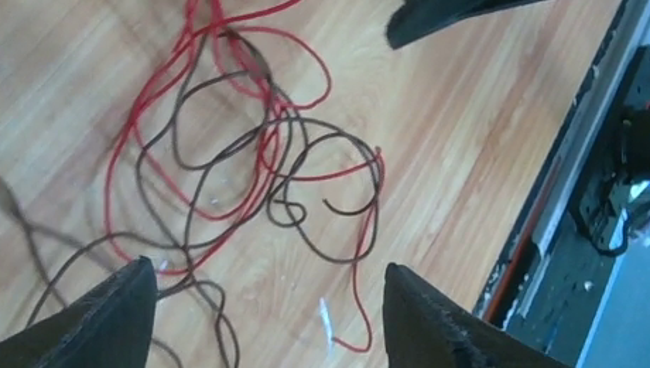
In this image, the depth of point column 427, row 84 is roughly 375 mm.
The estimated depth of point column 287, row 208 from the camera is 300 mm.
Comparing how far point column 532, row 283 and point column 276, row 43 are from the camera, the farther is point column 532, row 283.
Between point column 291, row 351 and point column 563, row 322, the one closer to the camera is point column 291, row 351.
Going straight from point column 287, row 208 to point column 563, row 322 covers 307 mm.
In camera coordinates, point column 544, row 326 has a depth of 486 mm.
